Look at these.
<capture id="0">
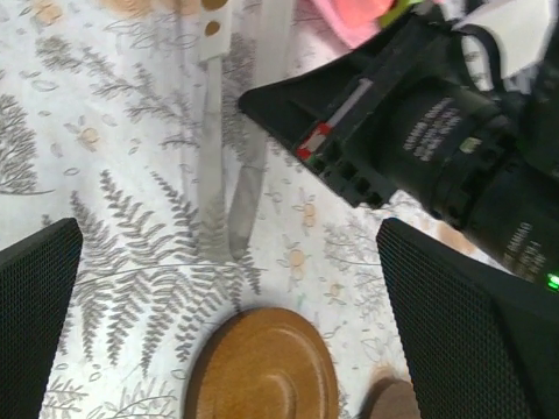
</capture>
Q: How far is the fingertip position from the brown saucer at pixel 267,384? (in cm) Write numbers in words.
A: seventeen centimetres
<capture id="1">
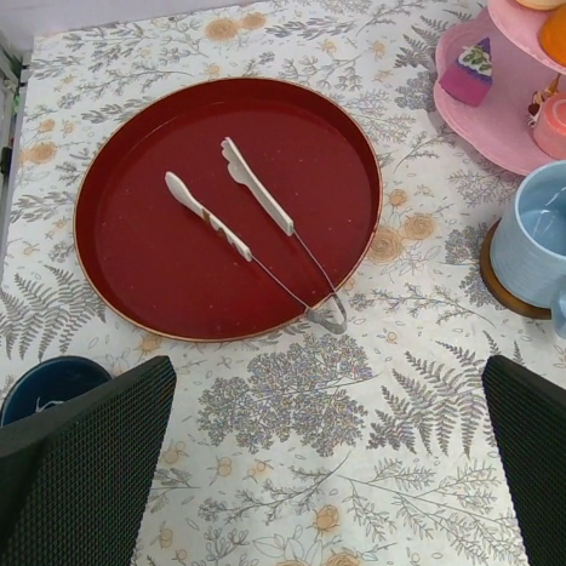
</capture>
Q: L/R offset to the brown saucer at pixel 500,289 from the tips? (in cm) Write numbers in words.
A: right fifteen centimetres
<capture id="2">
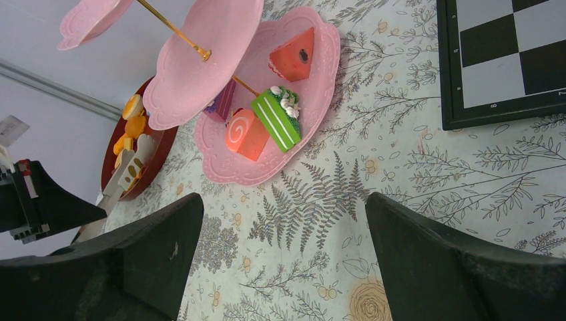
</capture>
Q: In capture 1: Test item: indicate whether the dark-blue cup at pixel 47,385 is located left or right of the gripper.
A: left
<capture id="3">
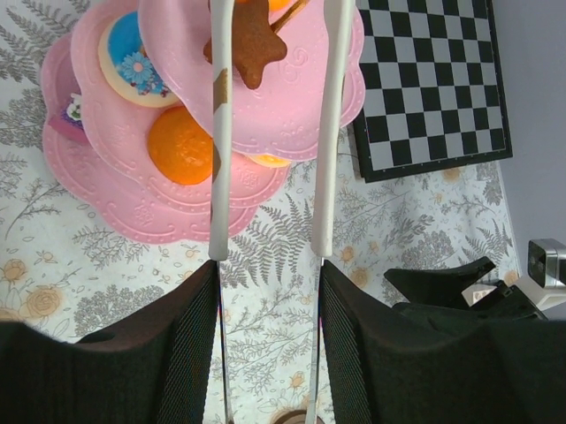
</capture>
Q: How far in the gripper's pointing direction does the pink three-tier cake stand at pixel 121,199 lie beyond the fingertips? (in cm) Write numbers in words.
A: eighteen centimetres
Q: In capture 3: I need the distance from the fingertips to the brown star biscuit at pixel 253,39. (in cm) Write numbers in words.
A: fourteen centimetres
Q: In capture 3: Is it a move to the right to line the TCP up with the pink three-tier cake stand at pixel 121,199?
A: no
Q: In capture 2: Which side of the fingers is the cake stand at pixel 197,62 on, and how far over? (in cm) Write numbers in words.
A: left ten centimetres
